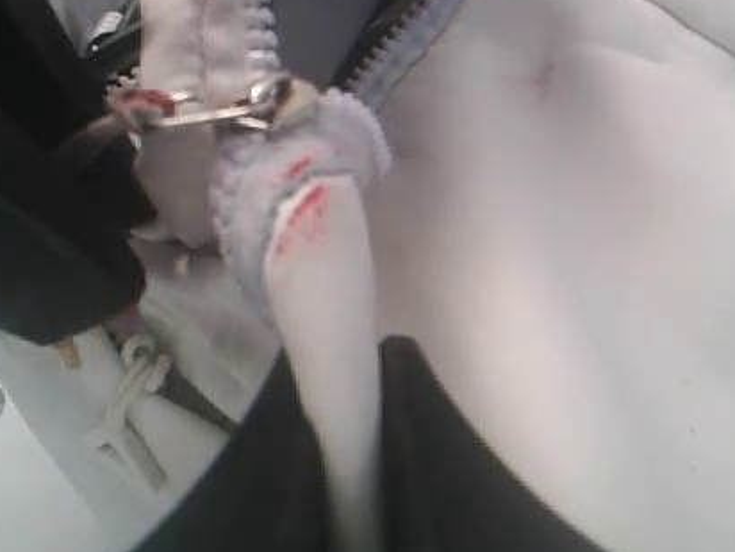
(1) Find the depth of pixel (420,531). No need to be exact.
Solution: 8 centimetres or so.
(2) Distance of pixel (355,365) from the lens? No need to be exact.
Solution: Looks like 11 centimetres.
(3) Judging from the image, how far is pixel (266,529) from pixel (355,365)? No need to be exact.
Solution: Estimated: 3 centimetres.
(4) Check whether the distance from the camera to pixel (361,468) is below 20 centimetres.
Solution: Yes
